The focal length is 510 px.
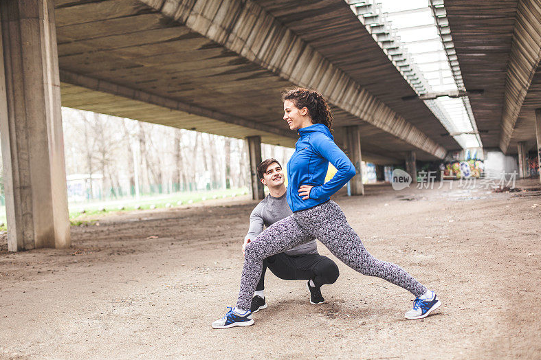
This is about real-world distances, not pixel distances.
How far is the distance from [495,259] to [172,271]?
4.69 metres

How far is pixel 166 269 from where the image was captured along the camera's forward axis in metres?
8.11

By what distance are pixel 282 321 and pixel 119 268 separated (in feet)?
14.7

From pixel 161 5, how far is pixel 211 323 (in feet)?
25.3

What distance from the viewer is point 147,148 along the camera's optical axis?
68130mm

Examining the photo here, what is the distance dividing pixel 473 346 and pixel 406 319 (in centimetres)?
80

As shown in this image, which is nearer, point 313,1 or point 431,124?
point 313,1

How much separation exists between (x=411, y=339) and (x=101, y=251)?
8.04 metres

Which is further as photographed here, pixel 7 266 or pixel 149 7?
pixel 149 7

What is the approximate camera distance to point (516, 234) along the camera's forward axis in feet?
30.2

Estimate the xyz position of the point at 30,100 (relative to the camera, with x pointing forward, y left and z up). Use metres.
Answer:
(9.90, 4.65, 1.54)

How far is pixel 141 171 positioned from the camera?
63.0 metres

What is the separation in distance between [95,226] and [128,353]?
47.9ft

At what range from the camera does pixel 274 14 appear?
14177 millimetres

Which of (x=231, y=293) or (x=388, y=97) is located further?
(x=388, y=97)

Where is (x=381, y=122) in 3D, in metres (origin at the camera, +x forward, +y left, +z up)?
(29.75, -6.47, 3.33)

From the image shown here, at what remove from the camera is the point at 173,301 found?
5829 millimetres

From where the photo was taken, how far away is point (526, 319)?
13.8 feet

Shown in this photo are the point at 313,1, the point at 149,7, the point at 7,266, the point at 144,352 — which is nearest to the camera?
the point at 144,352

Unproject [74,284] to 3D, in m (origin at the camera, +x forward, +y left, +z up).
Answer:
(7.03, 2.69, -1.43)

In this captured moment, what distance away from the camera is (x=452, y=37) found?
16.6m

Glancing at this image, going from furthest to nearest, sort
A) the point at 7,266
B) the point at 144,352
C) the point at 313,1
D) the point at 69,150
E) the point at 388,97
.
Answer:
1. the point at 69,150
2. the point at 388,97
3. the point at 313,1
4. the point at 7,266
5. the point at 144,352

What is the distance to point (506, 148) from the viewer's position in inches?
2040
